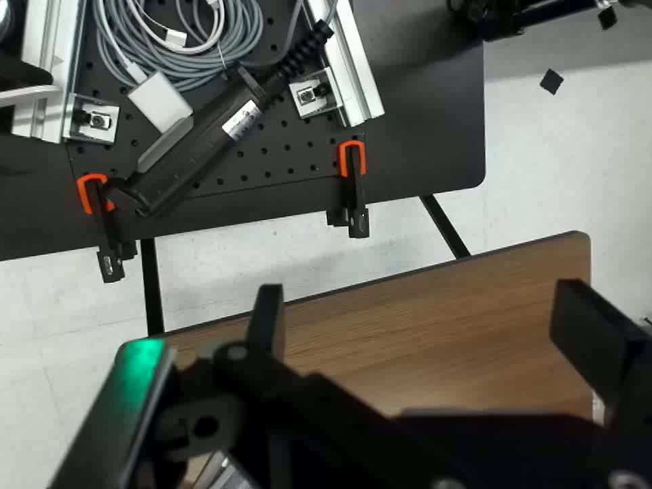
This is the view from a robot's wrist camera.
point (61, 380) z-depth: 4.1 feet
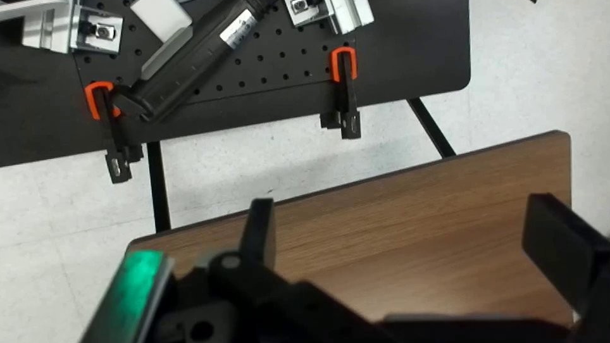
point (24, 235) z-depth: 4.0 feet
